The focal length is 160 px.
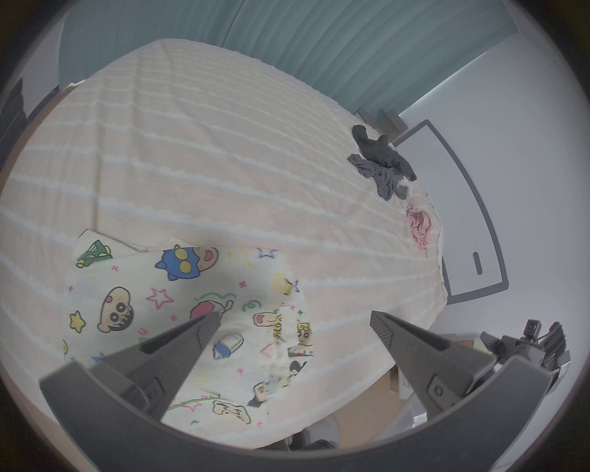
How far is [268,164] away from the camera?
325 millimetres

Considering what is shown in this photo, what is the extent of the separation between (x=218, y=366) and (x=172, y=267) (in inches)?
4.30

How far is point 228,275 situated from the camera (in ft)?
0.534

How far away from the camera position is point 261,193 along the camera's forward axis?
28.9cm

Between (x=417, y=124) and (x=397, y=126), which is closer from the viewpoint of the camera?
(x=417, y=124)

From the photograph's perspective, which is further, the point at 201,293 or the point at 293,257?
the point at 293,257

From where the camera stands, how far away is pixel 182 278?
0.141 m

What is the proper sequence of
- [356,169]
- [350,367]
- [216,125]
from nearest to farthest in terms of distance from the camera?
[350,367]
[216,125]
[356,169]

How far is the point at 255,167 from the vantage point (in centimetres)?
30.3

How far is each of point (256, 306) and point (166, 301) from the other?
0.099 metres

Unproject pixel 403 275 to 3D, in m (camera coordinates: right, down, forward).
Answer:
(0.376, 0.136, 0.480)

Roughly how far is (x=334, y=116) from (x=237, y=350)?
0.991 m

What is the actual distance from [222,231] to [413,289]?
657 mm

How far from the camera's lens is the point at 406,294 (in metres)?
0.457

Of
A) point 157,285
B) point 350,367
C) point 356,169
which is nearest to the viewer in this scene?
point 157,285

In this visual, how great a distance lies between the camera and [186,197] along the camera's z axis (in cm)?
21.1

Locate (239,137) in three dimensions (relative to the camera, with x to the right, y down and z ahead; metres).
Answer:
(-0.124, -0.222, 0.311)

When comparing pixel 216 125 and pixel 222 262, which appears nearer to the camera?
pixel 222 262

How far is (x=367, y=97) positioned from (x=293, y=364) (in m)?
1.895

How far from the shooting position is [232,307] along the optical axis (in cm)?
16.1

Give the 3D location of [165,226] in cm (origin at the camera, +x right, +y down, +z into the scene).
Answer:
(-17.7, -1.3, 18.2)

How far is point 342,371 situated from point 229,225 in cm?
33.4

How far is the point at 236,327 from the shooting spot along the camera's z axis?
0.162 m
